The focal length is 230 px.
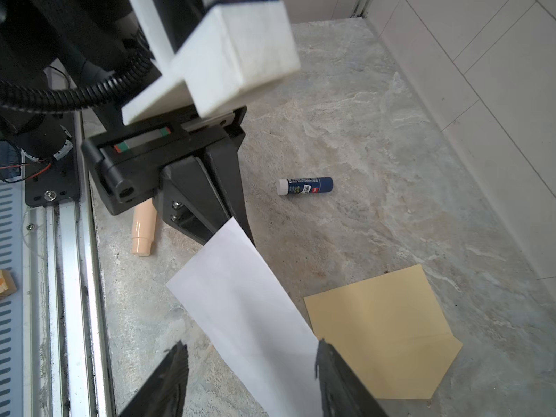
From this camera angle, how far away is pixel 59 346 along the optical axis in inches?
10.20

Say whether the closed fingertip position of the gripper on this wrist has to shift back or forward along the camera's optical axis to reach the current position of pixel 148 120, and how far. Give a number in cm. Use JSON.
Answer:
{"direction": "forward", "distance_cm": 3.1}

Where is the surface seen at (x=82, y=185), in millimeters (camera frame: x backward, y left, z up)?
(-346, 316, 36)

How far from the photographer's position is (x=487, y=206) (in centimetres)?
52.5

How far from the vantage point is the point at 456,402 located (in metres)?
0.36

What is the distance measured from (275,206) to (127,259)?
0.25 m

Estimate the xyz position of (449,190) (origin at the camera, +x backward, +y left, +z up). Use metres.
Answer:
(-0.519, -0.341, 0.032)

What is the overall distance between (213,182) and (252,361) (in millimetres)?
102

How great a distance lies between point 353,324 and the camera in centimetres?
36.5

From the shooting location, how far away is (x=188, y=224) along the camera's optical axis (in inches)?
6.21

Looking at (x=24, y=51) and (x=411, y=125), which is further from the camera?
(x=411, y=125)

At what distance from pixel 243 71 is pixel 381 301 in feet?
1.33

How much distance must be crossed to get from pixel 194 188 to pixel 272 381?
0.11m

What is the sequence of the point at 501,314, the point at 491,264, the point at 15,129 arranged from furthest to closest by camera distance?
the point at 491,264 > the point at 501,314 > the point at 15,129

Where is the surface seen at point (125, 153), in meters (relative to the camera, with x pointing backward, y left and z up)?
(-0.109, 0.075, 0.025)

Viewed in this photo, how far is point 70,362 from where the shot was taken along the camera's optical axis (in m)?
0.26

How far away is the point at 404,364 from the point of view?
36.0 cm

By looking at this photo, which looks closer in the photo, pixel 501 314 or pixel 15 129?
pixel 15 129

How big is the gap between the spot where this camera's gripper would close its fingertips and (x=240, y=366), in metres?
0.06

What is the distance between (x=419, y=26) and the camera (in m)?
0.62

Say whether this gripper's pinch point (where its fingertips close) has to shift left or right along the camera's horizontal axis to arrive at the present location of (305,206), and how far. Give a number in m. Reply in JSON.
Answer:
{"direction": "right", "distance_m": 0.058}

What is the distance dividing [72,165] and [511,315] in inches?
30.26

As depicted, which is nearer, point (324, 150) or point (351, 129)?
point (324, 150)

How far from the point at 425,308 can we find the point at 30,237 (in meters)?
0.62

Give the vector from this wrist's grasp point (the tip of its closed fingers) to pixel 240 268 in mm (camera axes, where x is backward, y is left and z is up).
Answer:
(-41, 10, 24)

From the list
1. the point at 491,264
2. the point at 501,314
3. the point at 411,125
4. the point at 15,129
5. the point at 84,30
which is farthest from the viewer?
the point at 411,125

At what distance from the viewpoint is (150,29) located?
79mm
